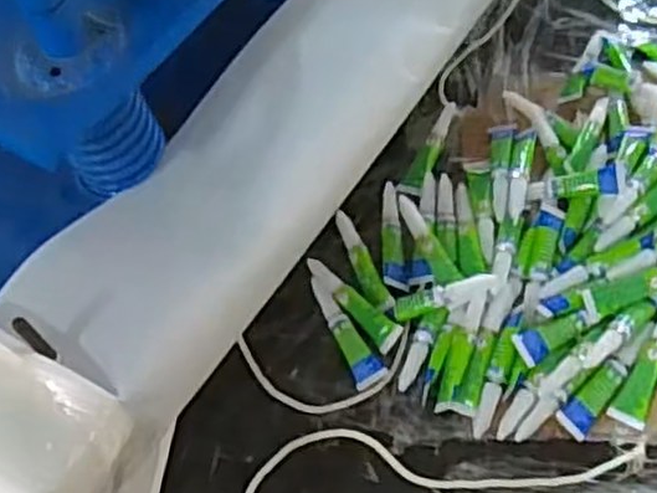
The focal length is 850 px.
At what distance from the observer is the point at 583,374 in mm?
490

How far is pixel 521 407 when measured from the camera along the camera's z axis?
490 millimetres

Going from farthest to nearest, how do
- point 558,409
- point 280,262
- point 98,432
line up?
point 558,409 > point 280,262 > point 98,432

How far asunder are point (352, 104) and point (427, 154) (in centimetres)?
17.2

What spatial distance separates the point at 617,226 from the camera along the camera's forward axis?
1.708 feet

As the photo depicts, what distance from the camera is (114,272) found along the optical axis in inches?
14.80

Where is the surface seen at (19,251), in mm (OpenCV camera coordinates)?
(-142, 2, 391)

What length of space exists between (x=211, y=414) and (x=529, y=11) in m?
0.401

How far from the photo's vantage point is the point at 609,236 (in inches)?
20.45

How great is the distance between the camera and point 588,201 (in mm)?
543

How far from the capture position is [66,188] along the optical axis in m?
0.421

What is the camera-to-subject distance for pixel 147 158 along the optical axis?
0.409m

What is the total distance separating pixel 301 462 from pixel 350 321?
0.304 feet

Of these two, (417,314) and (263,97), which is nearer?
(263,97)

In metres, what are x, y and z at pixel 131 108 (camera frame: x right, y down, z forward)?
(-0.090, -0.063, 0.384)

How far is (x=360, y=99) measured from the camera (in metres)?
0.433

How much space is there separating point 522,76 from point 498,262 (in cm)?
17.5

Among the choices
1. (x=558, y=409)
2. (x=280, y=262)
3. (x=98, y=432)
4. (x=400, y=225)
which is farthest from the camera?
(x=400, y=225)

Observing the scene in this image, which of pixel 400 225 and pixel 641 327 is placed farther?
pixel 400 225

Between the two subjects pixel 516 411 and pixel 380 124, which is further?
pixel 516 411

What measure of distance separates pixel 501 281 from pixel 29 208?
27.3 cm

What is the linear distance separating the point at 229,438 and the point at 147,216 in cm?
17.6

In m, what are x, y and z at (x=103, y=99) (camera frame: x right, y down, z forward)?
(-0.098, -0.064, 0.367)
